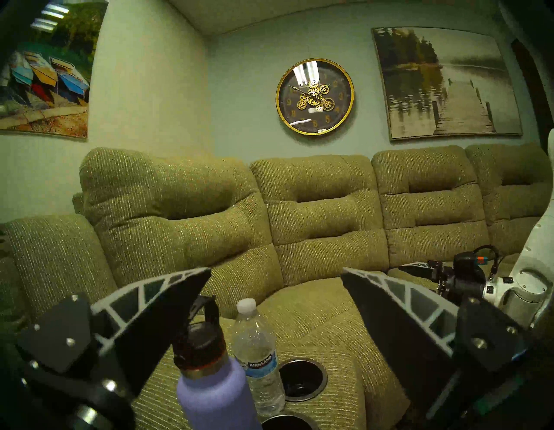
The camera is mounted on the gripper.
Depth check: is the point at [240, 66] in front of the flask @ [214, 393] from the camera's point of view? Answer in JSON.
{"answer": false}
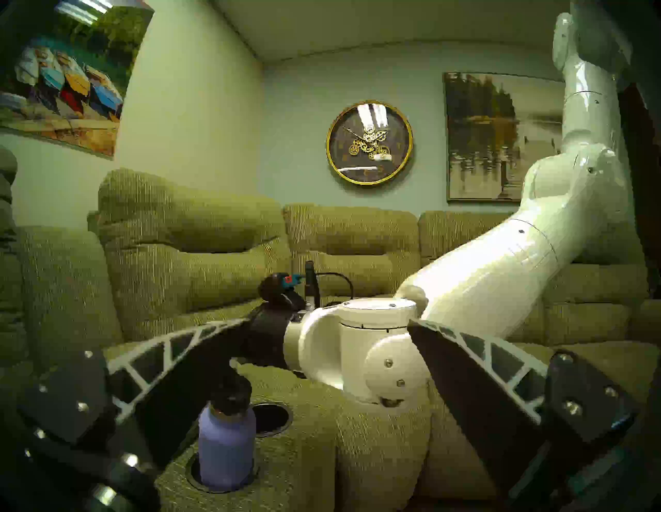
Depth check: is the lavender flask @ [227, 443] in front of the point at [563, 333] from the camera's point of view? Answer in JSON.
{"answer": true}
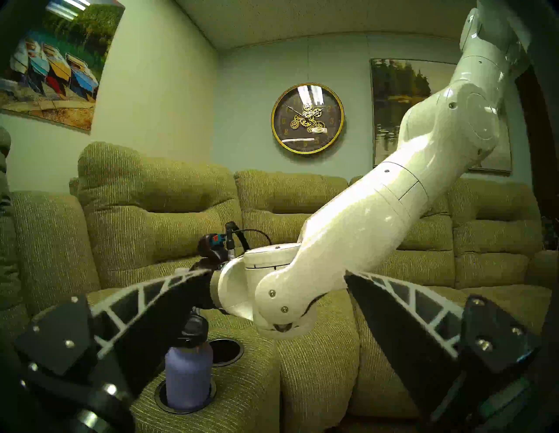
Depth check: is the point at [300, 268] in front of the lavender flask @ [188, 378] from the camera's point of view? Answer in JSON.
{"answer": true}
